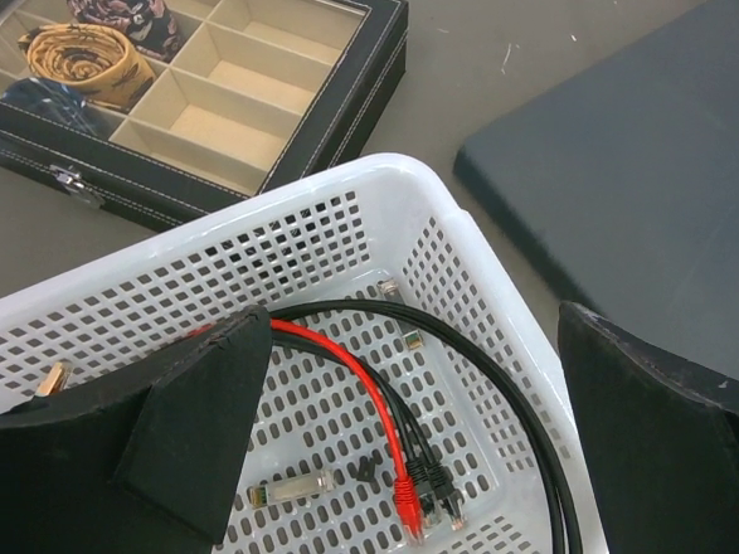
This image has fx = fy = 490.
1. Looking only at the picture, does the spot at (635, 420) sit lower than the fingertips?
Yes
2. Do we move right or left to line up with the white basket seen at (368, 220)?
Left
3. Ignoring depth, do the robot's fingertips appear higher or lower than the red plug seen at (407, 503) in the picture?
Higher
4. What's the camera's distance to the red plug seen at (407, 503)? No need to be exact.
About 306 millimetres
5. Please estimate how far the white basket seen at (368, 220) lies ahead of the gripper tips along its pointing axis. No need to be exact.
About 147 millimetres
